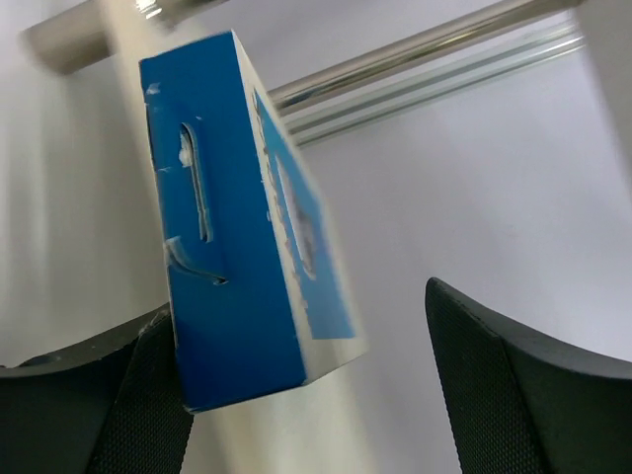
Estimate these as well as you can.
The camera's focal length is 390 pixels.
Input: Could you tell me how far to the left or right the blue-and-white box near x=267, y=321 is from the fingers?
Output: left by 1.2 centimeters
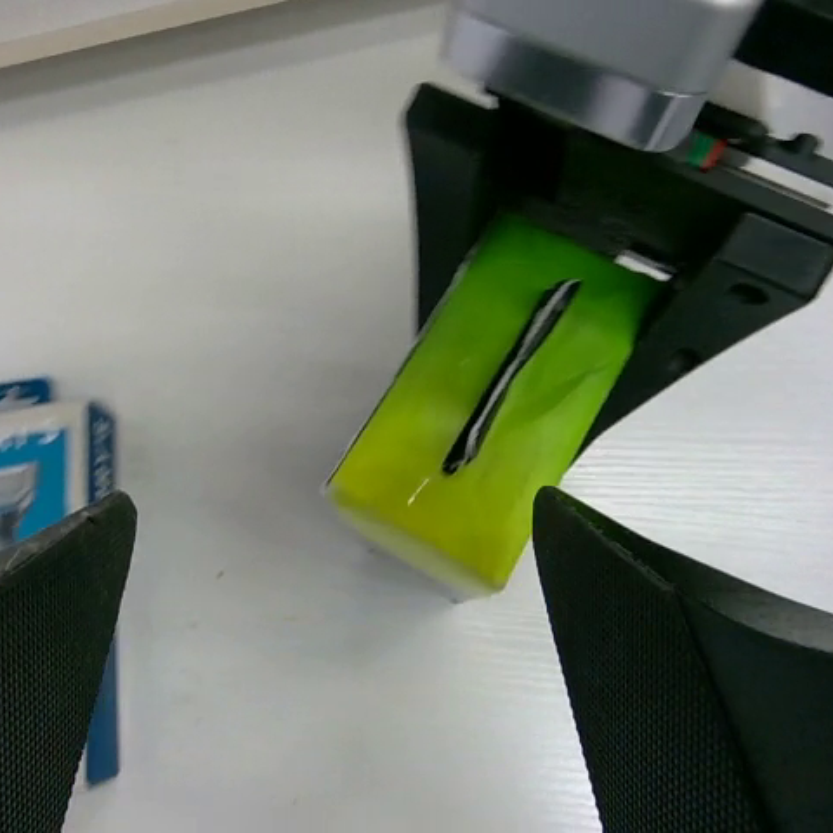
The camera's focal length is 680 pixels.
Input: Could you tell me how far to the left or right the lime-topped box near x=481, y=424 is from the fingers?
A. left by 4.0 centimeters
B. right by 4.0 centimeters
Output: B. right by 4.0 centimeters
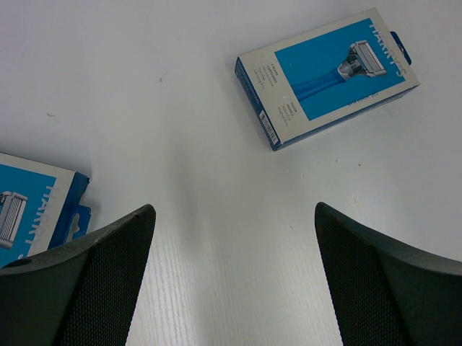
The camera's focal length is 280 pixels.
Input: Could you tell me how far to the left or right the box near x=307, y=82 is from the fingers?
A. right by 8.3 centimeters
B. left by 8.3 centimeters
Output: A. right by 8.3 centimeters
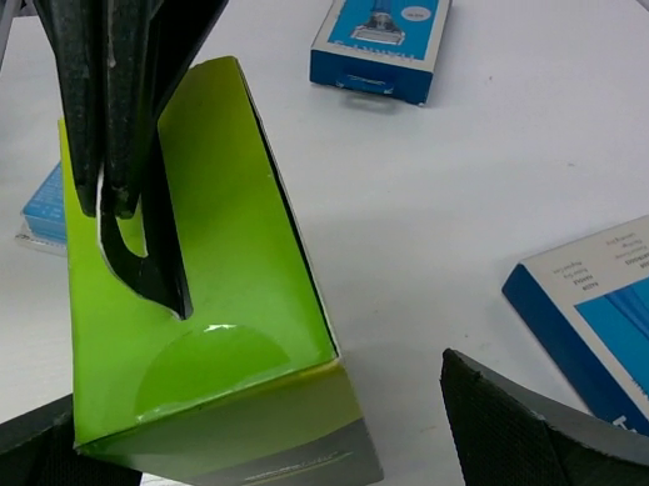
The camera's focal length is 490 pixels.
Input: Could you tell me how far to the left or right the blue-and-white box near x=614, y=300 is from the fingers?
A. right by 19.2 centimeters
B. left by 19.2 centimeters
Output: A. right by 19.2 centimeters
